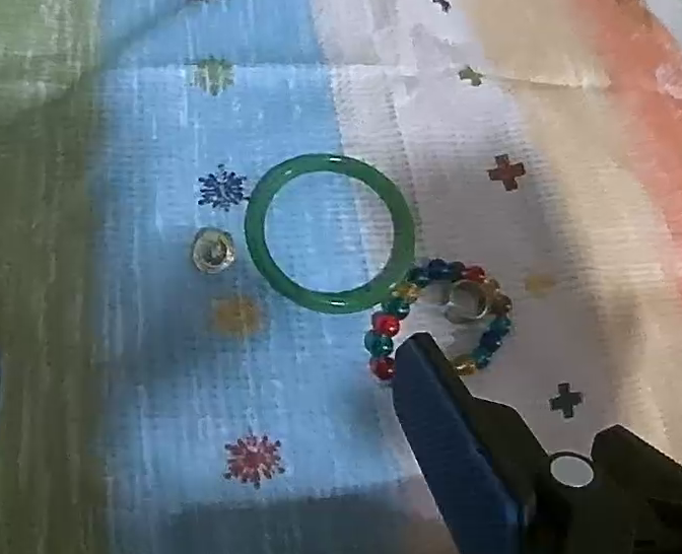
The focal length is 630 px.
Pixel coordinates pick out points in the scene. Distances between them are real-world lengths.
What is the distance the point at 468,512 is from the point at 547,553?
19mm

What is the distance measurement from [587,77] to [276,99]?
0.208 m

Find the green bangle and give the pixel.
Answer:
(266, 262)

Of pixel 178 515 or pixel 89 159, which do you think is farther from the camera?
pixel 89 159

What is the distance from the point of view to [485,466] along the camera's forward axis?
0.091 meters

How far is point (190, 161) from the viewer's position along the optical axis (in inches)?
10.42

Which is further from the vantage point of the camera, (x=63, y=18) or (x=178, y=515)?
(x=63, y=18)

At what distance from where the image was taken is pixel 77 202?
0.243 meters

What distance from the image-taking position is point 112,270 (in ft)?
0.777

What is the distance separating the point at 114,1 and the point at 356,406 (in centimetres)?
23.3

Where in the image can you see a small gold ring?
[212,249]

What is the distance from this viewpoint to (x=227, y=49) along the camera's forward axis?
29.0 centimetres

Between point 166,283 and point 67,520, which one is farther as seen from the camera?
point 166,283

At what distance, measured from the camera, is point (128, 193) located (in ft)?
0.823

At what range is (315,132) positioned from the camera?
288 mm

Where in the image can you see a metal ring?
(466, 302)

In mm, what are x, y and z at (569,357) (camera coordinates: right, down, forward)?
(110, 40, 282)

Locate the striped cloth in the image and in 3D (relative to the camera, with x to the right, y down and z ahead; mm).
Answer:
(2, 84), at (-156, -88, 250)

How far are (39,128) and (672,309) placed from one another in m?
0.340

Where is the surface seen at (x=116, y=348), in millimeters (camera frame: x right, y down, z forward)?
(-84, 29, 226)

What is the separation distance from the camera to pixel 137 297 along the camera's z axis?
0.775 ft
